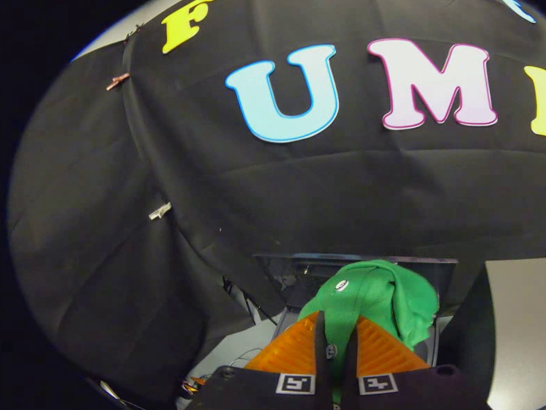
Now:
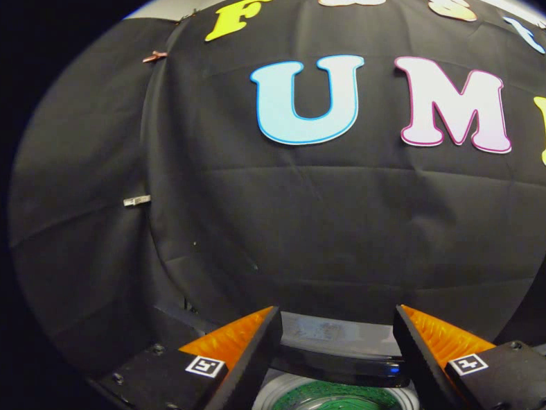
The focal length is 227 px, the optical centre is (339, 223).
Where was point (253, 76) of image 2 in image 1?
[228, 82]
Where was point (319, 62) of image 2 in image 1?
[289, 58]
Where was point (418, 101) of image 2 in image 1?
[396, 86]
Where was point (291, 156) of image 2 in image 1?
[286, 151]
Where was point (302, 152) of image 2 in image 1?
[295, 147]
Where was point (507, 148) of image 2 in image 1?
[493, 120]
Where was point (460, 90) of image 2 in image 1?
[440, 68]
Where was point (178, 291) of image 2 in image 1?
[216, 272]
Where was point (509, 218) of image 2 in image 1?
[495, 185]
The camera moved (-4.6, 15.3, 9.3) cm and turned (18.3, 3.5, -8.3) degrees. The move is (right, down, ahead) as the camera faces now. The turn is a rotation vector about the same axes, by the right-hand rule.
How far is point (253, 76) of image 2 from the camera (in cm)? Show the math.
Same point in image 1: (228, 82)
Lens distortion: too large to triangulate
Depth ≈ 51.8 cm
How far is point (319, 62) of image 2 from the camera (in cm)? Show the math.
Same point in image 1: (289, 58)
Lens distortion: too large to triangulate
Depth ≈ 49.2 cm
